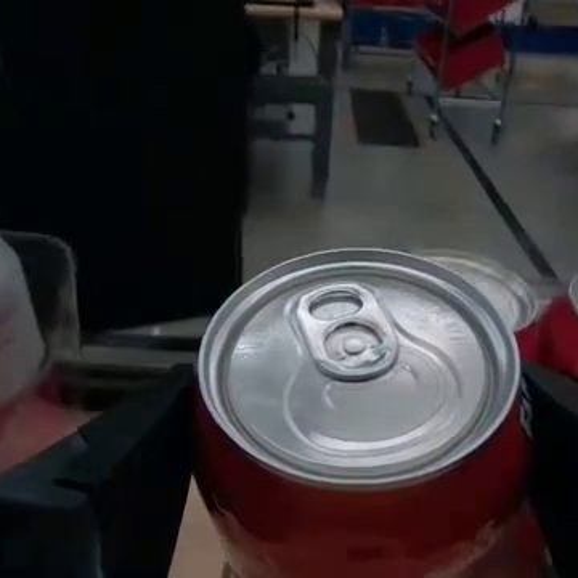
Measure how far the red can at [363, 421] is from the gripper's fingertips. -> 28 millimeters
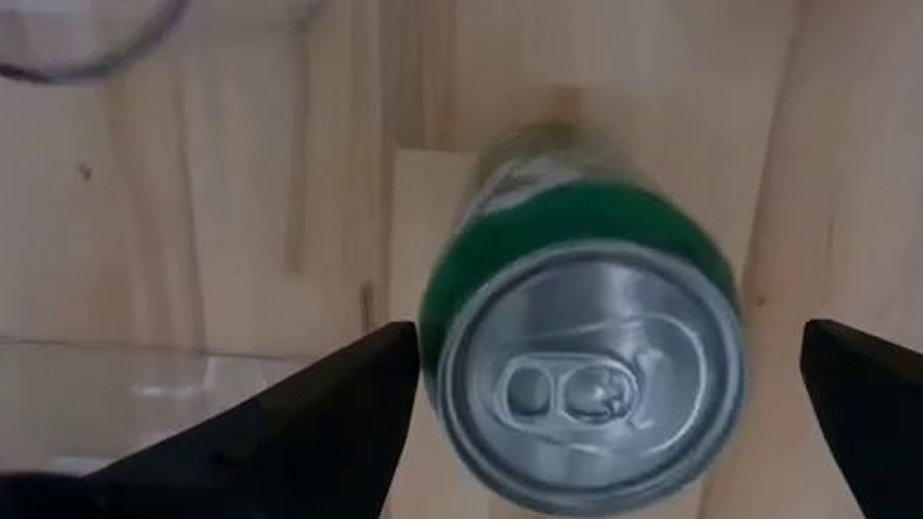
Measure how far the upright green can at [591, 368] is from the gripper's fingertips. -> 9 millimeters
